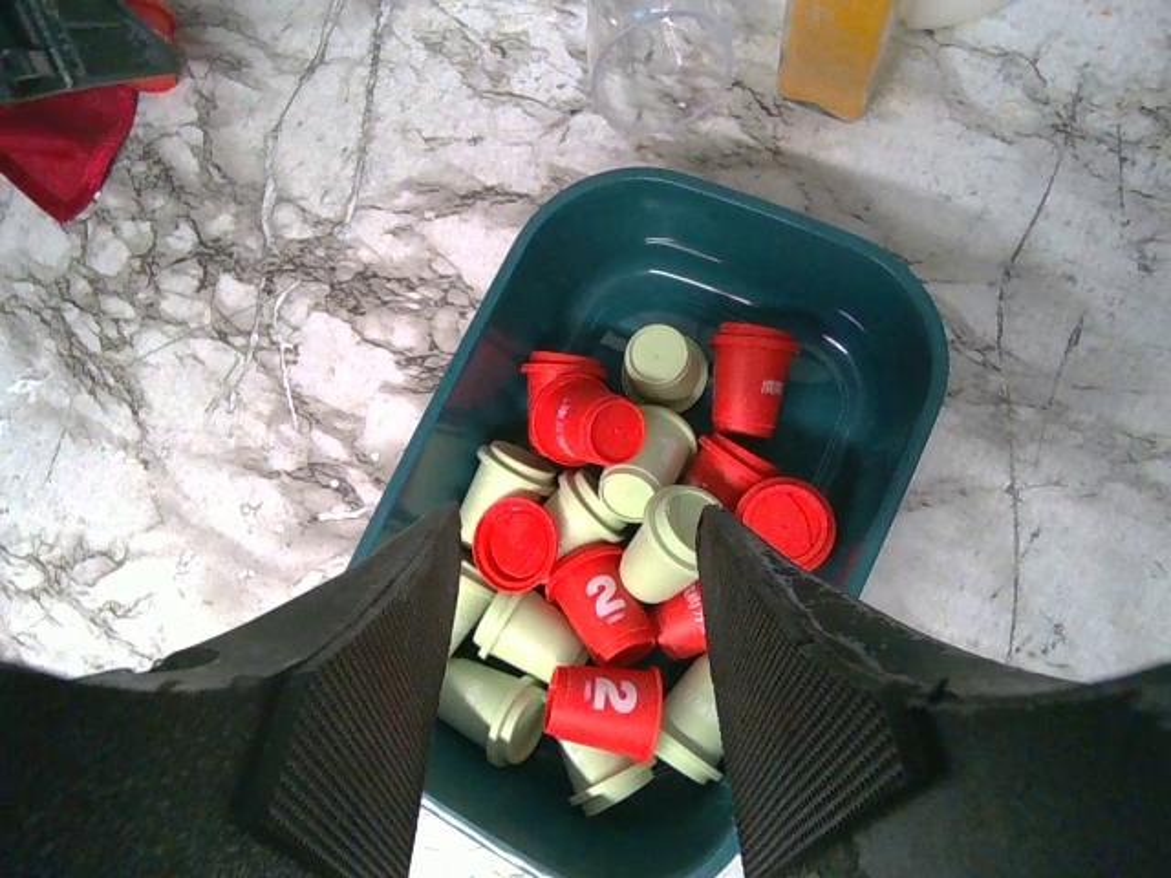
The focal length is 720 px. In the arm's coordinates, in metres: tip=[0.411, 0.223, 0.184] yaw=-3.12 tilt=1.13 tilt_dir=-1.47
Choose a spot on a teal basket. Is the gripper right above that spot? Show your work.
Teal basket: at (635, 247)
Where the gripper would land: (634, 571)
Offset right in the image ≈ 0.001 m
Offset up in the image ≈ 0.141 m
Image right, in the arm's axes = (cos(yaw), sin(yaw)) = (cos(-3.12), sin(-3.12)) = (-1.000, -0.022)
Image up, in the arm's axes = (-sin(yaw), cos(yaw)) = (0.022, -1.000)
Move = offset right × image right + offset up × image up = 0.001 × (-1.000, -0.022) + 0.141 × (0.022, -1.000) = (0.002, -0.141) m
Target = tip + move = (0.411, 0.223) + (0.002, -0.141) = (0.413, 0.082) m
Length of the move = √(0.002² + (-0.141)²) = 0.141 m
Lined up (within 0.02 m)? 0.141 ≥ 0.02, so no
